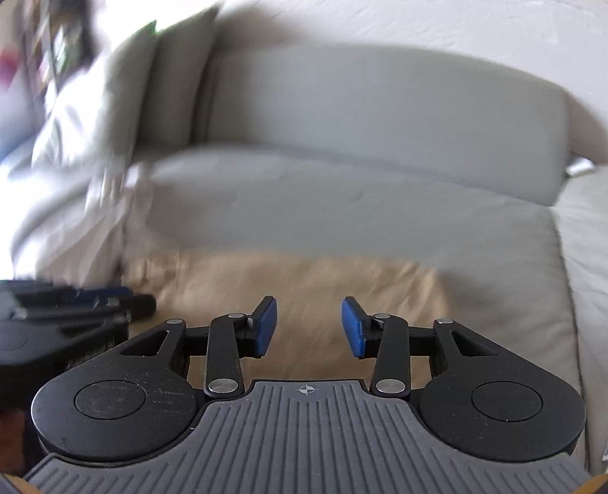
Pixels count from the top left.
How far is the backrest near (380, 106) away from the point at (475, 366)? Answer in cm. Roughly is fine.
54 cm

